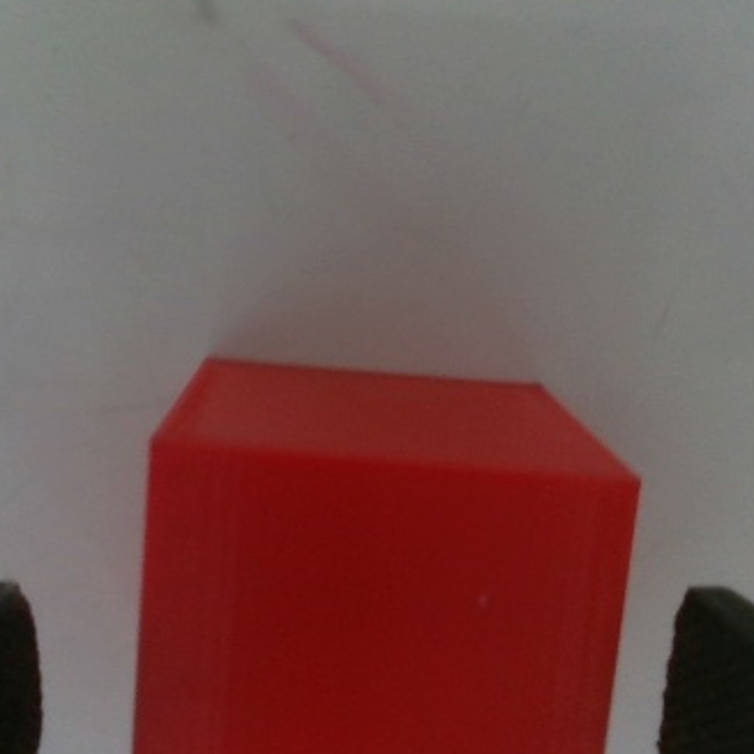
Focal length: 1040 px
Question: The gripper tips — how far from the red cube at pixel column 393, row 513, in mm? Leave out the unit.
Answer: 21

